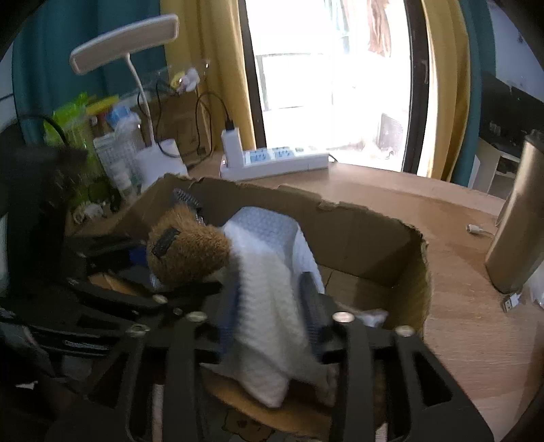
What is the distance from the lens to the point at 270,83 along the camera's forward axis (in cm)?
150.9

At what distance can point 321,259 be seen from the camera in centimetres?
17.5

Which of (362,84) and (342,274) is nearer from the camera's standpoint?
(342,274)

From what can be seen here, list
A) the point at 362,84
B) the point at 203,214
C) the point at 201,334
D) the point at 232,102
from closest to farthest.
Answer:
1. the point at 201,334
2. the point at 203,214
3. the point at 232,102
4. the point at 362,84

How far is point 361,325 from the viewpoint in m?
0.069

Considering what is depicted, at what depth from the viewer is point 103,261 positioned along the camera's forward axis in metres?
0.126

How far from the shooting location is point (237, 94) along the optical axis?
17.32 inches

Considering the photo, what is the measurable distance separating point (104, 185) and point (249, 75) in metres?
0.521

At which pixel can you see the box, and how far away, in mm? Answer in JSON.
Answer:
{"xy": [374, 238], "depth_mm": 138}

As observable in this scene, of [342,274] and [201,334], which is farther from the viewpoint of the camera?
[342,274]

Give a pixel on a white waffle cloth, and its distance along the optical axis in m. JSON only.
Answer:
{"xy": [272, 299], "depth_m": 0.107}

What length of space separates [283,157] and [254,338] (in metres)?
0.297

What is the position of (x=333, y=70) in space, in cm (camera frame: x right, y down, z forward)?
(45.8, -108.5, 115.6)

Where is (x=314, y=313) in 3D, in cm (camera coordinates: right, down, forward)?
(1.9, 3.7, 7.9)

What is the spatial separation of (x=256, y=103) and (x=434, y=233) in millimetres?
630

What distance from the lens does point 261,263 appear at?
0.127m

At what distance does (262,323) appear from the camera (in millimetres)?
97

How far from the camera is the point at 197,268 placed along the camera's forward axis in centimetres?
12.7

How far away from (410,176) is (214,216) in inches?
12.69
